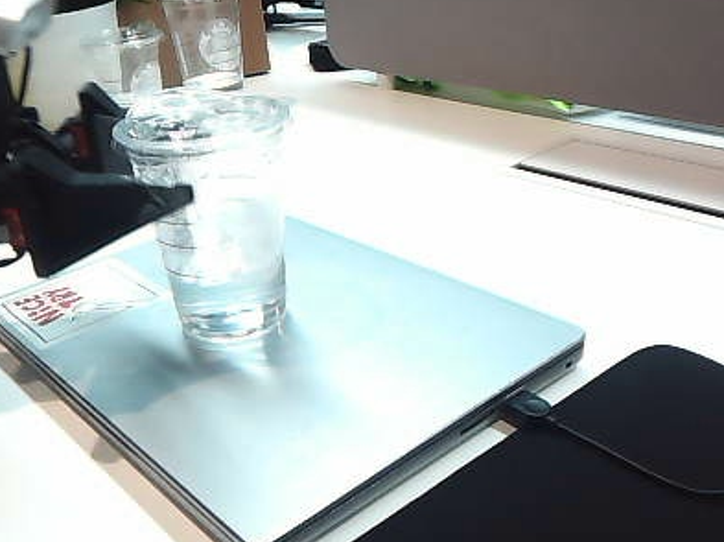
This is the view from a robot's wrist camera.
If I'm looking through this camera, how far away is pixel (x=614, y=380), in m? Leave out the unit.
0.434
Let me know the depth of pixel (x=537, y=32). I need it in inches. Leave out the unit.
32.2
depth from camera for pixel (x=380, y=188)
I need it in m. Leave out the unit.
0.721
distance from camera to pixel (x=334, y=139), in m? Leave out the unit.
0.854
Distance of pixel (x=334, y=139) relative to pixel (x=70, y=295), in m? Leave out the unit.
0.389
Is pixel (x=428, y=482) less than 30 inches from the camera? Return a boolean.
True
